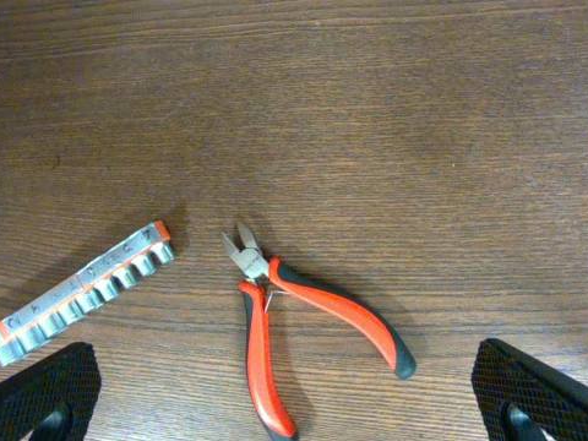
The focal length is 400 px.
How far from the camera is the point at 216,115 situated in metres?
0.224

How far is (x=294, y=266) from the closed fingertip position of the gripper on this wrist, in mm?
110

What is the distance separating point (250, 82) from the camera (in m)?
0.223

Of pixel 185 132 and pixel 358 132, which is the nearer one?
pixel 358 132

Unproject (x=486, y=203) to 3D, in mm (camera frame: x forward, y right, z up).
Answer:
(190, 92, 8)

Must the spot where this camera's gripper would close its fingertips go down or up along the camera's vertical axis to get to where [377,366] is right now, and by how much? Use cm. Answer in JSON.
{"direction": "down", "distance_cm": 3.6}

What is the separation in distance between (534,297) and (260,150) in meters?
0.151

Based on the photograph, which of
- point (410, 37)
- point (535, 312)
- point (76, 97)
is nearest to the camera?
point (535, 312)

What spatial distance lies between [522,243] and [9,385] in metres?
0.195

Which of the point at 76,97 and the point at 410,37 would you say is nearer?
the point at 410,37

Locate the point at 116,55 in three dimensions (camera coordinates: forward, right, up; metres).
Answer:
(0.243, -0.109, 0.102)

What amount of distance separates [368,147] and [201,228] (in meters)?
0.099

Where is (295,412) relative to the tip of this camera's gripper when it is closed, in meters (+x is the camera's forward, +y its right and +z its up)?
(0.100, 0.003, -0.061)

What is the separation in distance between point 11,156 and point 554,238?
31.1 cm

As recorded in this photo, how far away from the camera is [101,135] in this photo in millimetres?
238

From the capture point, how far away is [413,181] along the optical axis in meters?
0.198

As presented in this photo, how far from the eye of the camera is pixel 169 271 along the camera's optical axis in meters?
0.218

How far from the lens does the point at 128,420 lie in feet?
0.695

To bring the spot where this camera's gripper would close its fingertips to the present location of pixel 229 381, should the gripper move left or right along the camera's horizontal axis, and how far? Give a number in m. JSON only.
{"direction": "left", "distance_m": 0.031}

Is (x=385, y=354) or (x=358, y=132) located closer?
(x=385, y=354)

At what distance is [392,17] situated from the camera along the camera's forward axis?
0.692 feet

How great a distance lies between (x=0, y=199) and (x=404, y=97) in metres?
0.251

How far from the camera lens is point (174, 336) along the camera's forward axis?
0.698 ft

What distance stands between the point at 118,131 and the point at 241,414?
0.572 feet

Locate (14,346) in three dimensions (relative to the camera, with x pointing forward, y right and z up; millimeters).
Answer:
(212, -152, -68)

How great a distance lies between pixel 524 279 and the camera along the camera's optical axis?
0.182 metres

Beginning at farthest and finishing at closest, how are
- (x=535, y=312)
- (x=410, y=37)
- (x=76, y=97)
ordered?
(x=76, y=97)
(x=410, y=37)
(x=535, y=312)
